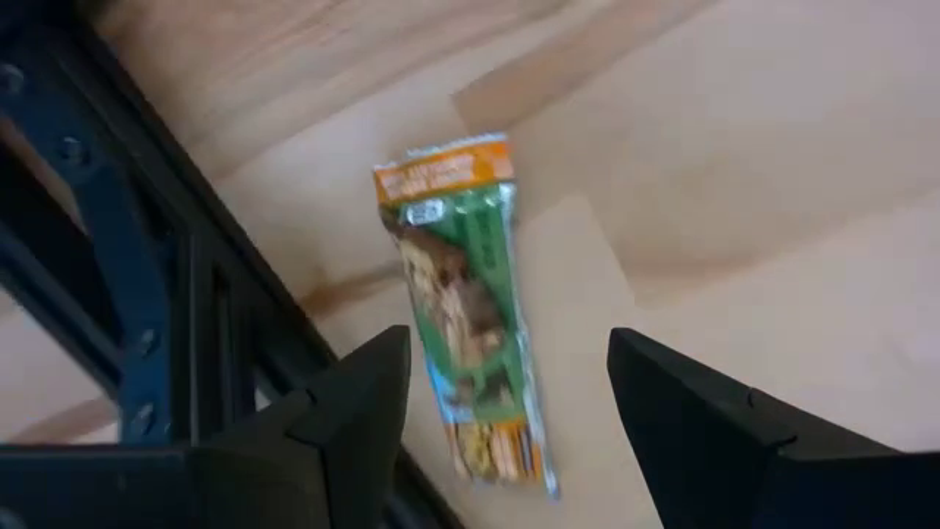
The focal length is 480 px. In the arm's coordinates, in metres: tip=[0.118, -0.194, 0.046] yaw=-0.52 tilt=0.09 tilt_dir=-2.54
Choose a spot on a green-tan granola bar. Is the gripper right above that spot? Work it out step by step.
Green-tan granola bar: at (463, 316)
Where the gripper would land: (511, 268)
Gap right in the picture ≈ -0.015 m
Gap up in the picture ≈ -0.018 m
Picture right, in the arm's axes = (cos(yaw), sin(yaw)) = (cos(-0.52), sin(-0.52)) = (0.868, -0.497)
Picture up, in the arm's axes = (-sin(yaw), cos(yaw)) = (0.497, 0.868)
Move = gap right × picture right + gap up × picture up = -0.015 × (0.868, -0.497) + (-0.018) × (0.497, 0.868) = (-0.022, -0.008) m
New position = tip + move = (0.118, -0.194) + (-0.022, -0.008) = (0.096, -0.202) m
Distance to move = √((-0.022)² + (-0.008)²) = 0.023 m
Lined up (within 0.02 m)? 0.023 ≥ 0.02, so no
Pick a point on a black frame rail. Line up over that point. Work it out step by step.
Black frame rail: at (140, 294)
Where the gripper would land: (511, 268)
Gap right in the picture ≈ -0.098 m
Gap up in the picture ≈ 0.006 m, ignoring height (the point only appears below the landing spot because of the viewpoint)
Picture right, in the arm's axes = (cos(yaw), sin(yaw)) = (cos(-0.52), sin(-0.52)) = (0.868, -0.497)
Picture up, in the arm's axes = (-sin(yaw), cos(yaw)) = (0.497, 0.868)
Move = gap right × picture right + gap up × picture up = -0.098 × (0.868, -0.497) + 0.006 × (0.497, 0.868) = (-0.082, 0.054) m
New position = tip + move = (0.118, -0.194) + (-0.082, 0.054) = (0.036, -0.140) m
Distance to move = √((-0.082)² + 0.054²) = 0.098 m
Lined up before the move (within 0.02 m)? 0.098 ≥ 0.02, so no
